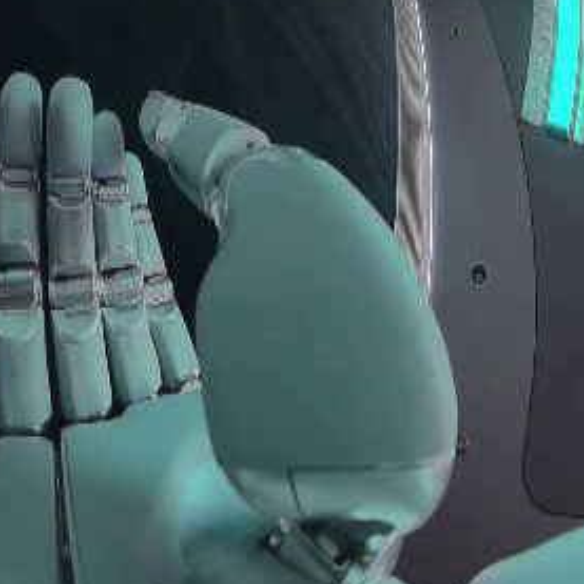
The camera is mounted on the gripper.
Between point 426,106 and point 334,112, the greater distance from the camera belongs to point 426,106.
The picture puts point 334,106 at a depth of 4 feet.
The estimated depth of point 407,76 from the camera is 6 feet.
